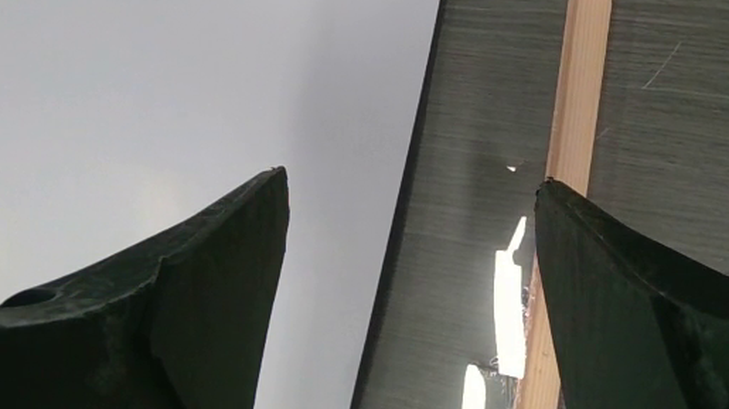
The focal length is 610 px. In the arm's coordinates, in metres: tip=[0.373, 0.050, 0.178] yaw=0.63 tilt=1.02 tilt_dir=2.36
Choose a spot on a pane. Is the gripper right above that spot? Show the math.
Pane: pixel (474, 167)
Where the gripper would land: (493, 189)
Error right in the picture ≈ -0.010 m
Error up in the picture ≈ 0.011 m
Picture right, in the arm's axes = (cos(yaw), sin(yaw)) = (cos(0.63), sin(0.63)) = (0.808, 0.589)
Picture up, in the arm's axes = (-sin(yaw), cos(yaw)) = (-0.589, 0.808)
Move = error right × picture right + error up × picture up = -0.010 × (0.808, 0.589) + 0.011 × (-0.589, 0.808) = (-0.015, 0.003) m
Target = tip + move = (0.373, 0.050) + (-0.015, 0.003) = (0.358, 0.053) m
Length of the move = √((-0.015)² + 0.003²) = 0.015 m
Lined up (within 0.02 m)? 0.015 < 0.02, so yes
